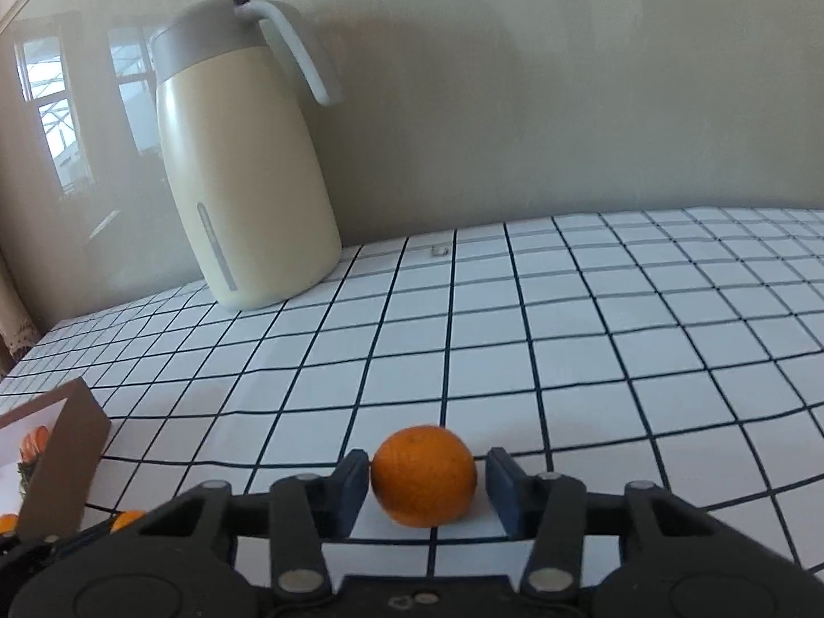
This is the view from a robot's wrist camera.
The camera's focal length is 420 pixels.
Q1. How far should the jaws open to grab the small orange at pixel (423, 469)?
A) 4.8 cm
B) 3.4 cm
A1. B) 3.4 cm

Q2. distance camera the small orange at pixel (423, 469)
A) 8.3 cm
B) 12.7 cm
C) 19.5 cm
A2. B) 12.7 cm

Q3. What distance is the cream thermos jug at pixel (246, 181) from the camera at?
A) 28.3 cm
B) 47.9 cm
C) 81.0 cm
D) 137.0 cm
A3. A) 28.3 cm

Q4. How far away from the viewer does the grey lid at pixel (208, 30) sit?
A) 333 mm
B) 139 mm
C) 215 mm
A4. C) 215 mm

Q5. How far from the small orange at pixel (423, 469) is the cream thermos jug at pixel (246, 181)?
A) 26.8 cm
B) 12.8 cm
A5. A) 26.8 cm

